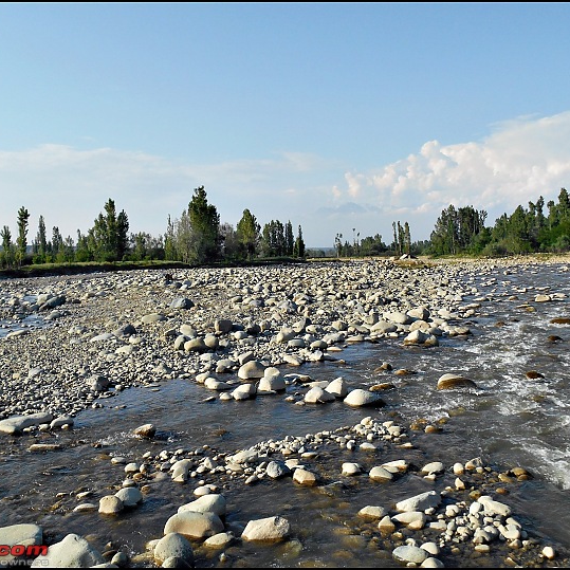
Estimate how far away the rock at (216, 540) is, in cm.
469.5
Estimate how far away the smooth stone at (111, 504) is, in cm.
534.0
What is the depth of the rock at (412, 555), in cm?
432.0
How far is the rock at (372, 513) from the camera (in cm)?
509.2
